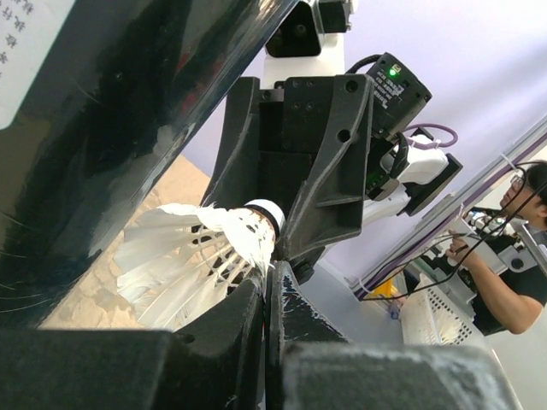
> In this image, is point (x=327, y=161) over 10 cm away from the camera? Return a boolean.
True
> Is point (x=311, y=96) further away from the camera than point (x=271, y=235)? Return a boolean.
True
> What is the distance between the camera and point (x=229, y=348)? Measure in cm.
Close to 6.7 cm.
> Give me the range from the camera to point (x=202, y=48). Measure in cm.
Looks like 9.0 cm.
